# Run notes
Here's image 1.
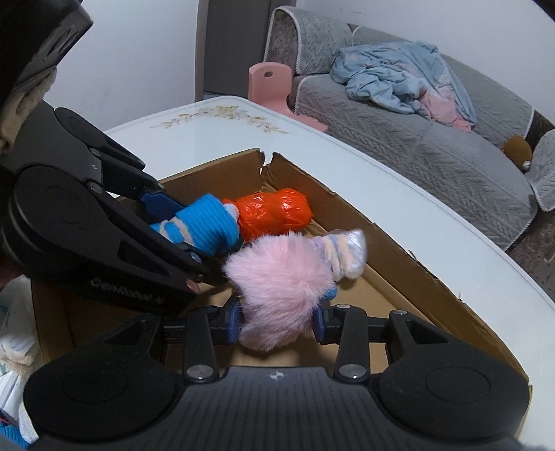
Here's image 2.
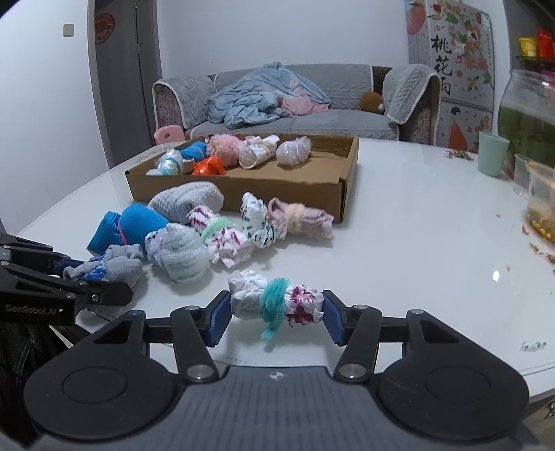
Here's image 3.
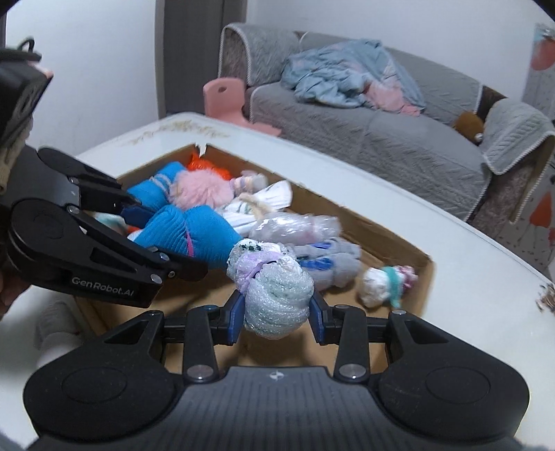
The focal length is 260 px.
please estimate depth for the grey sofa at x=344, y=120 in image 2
approx. 1217 mm
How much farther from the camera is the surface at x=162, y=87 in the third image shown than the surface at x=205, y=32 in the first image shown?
221 mm
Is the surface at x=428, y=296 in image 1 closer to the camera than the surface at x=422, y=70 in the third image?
yes
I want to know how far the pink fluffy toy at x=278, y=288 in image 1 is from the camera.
approx. 108 mm
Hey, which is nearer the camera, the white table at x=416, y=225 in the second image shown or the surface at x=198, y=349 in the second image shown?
the surface at x=198, y=349 in the second image shown
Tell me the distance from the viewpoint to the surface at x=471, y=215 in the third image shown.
approx. 856 mm
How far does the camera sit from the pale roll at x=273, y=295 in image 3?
approx. 123 mm
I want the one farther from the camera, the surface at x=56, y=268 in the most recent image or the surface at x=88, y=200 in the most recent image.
the surface at x=88, y=200 in the most recent image
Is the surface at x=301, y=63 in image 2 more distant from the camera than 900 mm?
yes
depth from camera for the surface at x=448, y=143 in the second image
approx. 1225 mm
